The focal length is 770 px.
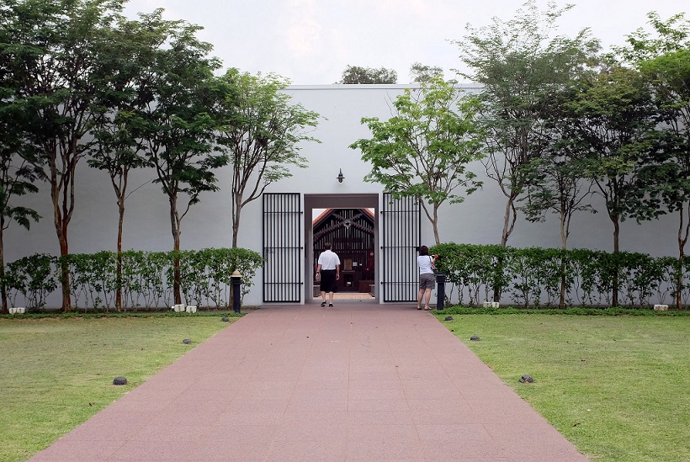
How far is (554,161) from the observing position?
1678 cm

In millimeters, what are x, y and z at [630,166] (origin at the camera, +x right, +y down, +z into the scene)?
(5732, -1300, 15492)

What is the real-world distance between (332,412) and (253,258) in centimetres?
997

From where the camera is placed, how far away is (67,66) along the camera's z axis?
15914 millimetres

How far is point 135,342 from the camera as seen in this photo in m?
12.0

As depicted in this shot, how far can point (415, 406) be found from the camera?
739 cm

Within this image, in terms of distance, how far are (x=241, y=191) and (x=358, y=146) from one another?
282 cm

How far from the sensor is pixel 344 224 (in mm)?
29812

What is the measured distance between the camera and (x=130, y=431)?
6500mm

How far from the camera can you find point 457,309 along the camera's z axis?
635 inches

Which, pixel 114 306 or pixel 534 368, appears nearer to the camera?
pixel 534 368

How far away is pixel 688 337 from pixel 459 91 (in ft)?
26.1

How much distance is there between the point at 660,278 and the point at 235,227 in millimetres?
9549

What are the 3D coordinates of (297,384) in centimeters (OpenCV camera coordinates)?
(-53, 169, 853)

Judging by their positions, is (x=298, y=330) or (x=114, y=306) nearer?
(x=298, y=330)

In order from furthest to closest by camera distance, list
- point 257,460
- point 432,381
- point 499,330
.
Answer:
point 499,330
point 432,381
point 257,460

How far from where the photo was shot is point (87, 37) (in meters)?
15.5

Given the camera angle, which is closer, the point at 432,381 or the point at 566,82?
the point at 432,381

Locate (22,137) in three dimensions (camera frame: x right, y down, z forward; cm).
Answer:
(-669, -194, 1600)

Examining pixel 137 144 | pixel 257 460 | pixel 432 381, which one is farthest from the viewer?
pixel 137 144

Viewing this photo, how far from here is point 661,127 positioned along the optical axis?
1748cm

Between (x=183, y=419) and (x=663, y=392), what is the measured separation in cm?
477

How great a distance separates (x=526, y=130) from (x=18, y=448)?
517 inches
